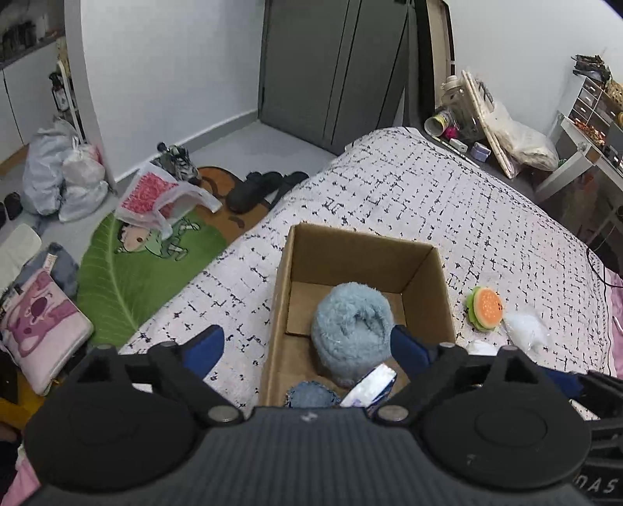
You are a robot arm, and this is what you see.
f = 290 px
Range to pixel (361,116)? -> 122.4 cm
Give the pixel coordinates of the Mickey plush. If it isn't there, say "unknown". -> unknown
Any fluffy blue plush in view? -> yes
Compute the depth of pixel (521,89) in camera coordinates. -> 71.2 cm
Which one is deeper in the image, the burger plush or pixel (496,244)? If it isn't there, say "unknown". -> pixel (496,244)
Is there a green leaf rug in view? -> yes
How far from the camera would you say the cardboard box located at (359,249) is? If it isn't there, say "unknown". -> 30.3 cm
